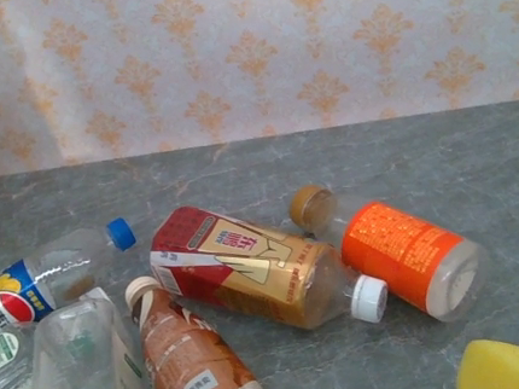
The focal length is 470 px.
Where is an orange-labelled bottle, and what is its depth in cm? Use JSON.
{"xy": [430, 265], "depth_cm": 30.4}
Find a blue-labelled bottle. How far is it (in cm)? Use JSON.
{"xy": [50, 279], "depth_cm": 40.9}
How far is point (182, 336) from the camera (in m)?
0.312
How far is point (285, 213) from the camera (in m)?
0.464
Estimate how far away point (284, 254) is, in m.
0.337
